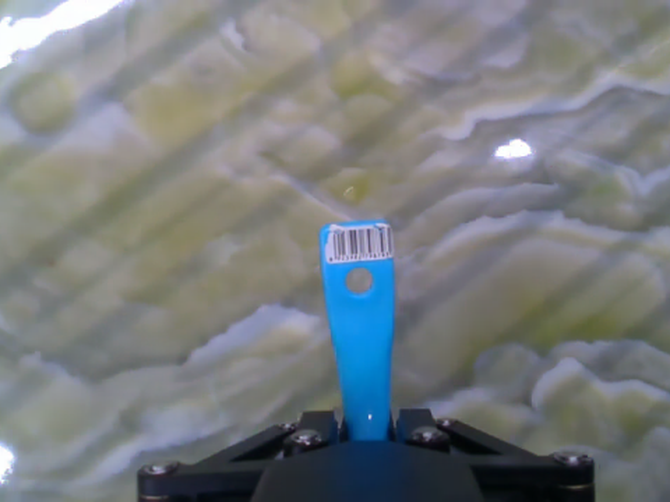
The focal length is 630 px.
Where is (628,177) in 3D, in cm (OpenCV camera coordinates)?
(14.6, -3.7, 30.6)

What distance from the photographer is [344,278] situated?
14.9 cm

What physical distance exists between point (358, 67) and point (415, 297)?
0.110m

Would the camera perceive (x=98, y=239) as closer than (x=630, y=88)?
Yes

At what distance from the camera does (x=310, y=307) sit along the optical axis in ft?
0.955

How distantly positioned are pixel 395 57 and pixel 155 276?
0.147 meters

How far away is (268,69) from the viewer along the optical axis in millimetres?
285

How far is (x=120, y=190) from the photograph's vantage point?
280mm

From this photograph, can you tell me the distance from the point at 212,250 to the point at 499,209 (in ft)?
0.444

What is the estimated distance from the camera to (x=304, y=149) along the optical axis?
288mm

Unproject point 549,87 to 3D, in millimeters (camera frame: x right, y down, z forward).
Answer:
(104, -79, 299)

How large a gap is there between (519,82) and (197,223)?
16.5cm

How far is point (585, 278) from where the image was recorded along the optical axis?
0.306 m

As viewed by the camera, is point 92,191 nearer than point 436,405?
Yes

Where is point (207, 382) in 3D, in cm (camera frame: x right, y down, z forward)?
(-5.7, 5.9, 28.7)

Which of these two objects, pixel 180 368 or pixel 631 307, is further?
pixel 631 307

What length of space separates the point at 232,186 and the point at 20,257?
9.2cm

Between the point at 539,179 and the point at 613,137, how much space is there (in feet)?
0.144

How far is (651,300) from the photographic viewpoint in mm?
310

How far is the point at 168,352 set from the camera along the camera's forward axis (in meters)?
0.285

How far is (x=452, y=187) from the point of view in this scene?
0.296 m
